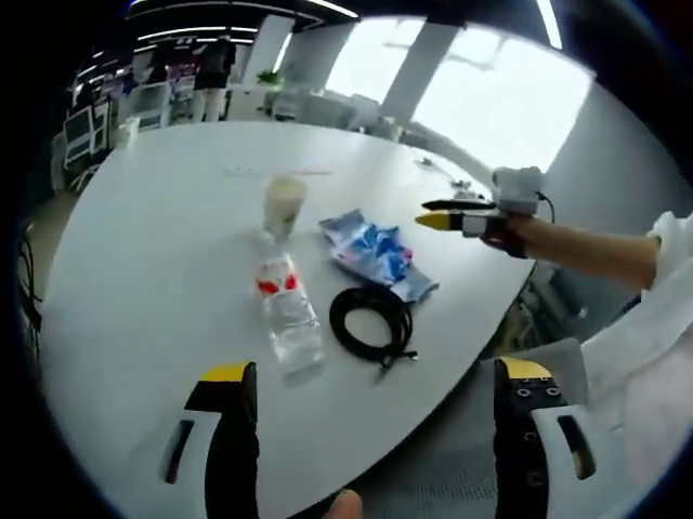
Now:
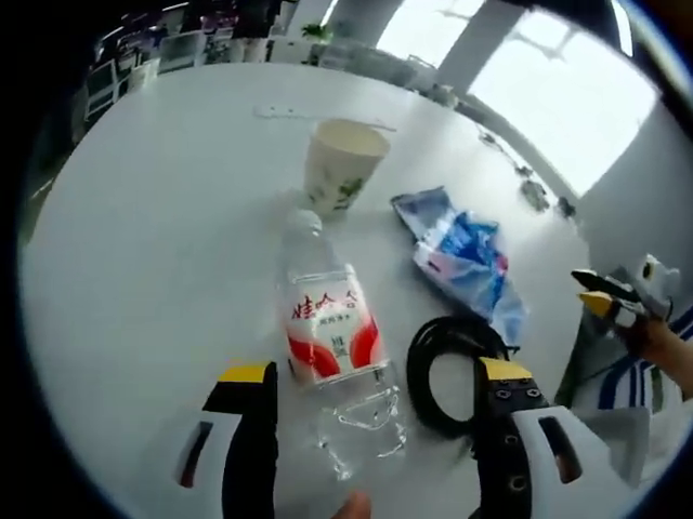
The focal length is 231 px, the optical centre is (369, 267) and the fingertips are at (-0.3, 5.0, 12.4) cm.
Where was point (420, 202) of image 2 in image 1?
[341, 222]
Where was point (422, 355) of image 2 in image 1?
[339, 307]
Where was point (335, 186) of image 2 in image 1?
[279, 219]
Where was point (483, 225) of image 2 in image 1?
[387, 230]
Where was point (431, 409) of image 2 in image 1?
[348, 337]
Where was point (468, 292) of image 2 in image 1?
[369, 270]
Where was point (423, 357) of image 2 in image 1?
[340, 309]
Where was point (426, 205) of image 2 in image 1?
[345, 223]
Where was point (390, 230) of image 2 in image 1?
[319, 242]
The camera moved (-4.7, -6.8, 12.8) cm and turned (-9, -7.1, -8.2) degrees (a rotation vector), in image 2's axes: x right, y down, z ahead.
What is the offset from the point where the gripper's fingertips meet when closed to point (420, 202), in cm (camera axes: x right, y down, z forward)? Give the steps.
Same point in image 1: (341, 222)
Lens distortion: too large to triangulate
Depth by eye: about 26.4 cm
Right of the camera: about 6.2 cm
Down from the camera: about -7.7 cm
From the fingertips = (right, down, depth) - fingertips = (6.2, -7.7, 26.4) - (-0.3, 5.0, 12.4) = (6.5, -12.7, 14.0) cm
Would closing now pinch that exact spot? no
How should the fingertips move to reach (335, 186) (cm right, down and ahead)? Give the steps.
Same point in image 1: (279, 219)
Lens distortion: too large to triangulate
Depth by eye: about 18.2 cm
Right of the camera: about -2.8 cm
Down from the camera: about -6.7 cm
From the fingertips = (right, down, depth) - fingertips = (-2.8, -6.7, 18.2) - (-0.3, 5.0, 12.4) = (-2.5, -11.7, 5.8) cm
Would closing now pinch that exact spot? no
